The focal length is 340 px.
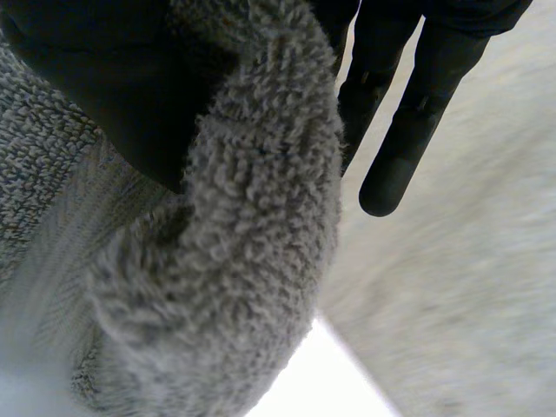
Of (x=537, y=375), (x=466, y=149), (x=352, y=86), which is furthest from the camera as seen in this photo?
(x=466, y=149)

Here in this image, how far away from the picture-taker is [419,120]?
0.12 m

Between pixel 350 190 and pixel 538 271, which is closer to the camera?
pixel 538 271

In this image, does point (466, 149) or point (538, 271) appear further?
point (466, 149)

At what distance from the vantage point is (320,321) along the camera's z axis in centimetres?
59.4

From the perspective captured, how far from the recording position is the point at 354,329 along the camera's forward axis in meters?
0.58

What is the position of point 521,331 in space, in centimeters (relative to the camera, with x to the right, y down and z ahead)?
(34.8, 17.7, 47.7)

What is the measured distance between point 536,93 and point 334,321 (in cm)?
50.6

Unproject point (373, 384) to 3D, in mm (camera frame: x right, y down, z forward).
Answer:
(156, 284, 541)

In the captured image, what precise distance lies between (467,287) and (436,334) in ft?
0.28

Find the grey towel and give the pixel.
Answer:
[244,261]

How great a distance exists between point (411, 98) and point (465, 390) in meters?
0.52

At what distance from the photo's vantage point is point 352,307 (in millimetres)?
590

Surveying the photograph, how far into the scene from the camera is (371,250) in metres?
0.60

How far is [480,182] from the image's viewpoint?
555 mm

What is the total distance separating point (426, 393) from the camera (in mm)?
507

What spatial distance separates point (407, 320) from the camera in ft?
1.79
